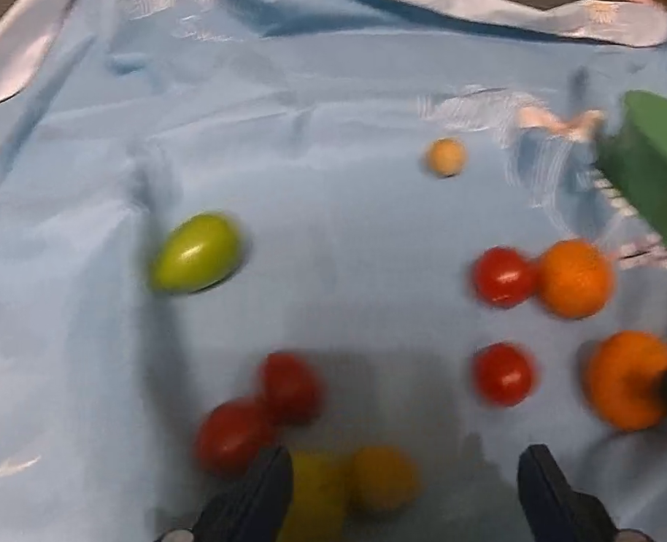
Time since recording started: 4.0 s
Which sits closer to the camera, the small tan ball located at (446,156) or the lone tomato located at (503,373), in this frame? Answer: the lone tomato
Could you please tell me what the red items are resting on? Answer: The red items are resting on a light blue cloth.
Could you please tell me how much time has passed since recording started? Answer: 4.0 s have passed since recording started.
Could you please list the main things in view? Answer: Red, orange, yellow and green fruit-like items, a small tan ball, a blue cloth, a green object and dark gripper fingers
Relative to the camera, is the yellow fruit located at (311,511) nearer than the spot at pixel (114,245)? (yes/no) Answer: yes
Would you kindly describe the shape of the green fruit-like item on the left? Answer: It is oval, with one end slightly pointed.
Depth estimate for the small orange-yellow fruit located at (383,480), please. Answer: 13.7 centimeters
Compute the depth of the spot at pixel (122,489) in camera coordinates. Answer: 14.2 centimeters
